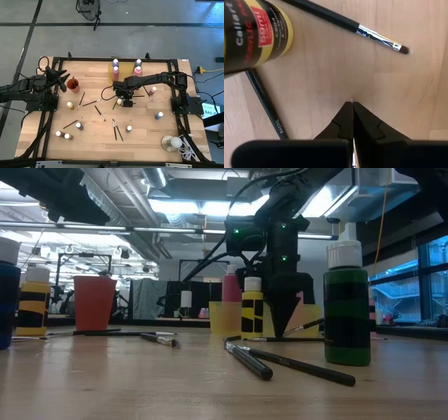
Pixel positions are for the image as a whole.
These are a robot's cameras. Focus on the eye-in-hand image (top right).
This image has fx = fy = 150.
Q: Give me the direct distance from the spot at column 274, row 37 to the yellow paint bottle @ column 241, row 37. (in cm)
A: Roughly 2.3 centimetres.
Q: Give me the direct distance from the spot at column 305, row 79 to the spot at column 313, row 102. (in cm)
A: Roughly 1.9 centimetres.
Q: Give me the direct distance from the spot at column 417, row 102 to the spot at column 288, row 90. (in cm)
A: Roughly 9.5 centimetres.
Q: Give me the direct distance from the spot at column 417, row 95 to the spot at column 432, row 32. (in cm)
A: Roughly 4.4 centimetres.
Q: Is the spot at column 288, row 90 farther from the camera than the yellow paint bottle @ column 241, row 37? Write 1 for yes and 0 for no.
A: 1
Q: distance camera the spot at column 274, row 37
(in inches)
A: Roughly 2.6 inches.
